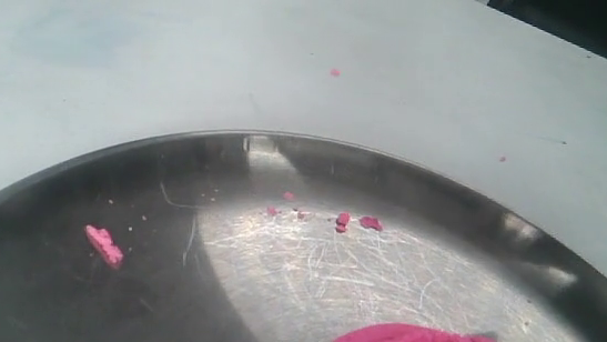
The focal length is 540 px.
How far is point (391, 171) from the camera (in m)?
0.233
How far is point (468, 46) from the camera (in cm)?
40.7
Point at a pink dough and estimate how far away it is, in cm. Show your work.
Position in the image: (99, 238)
Opposite edges: (90, 225), (119, 264)
Span in the image = √((119 - 90)² + (264 - 225)²) = 49 px
True span ≈ 1.5 cm
Depth = focal length · true span / span in the image = 540 · 1.5 / 49 = 16.5 cm
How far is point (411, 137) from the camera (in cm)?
28.4
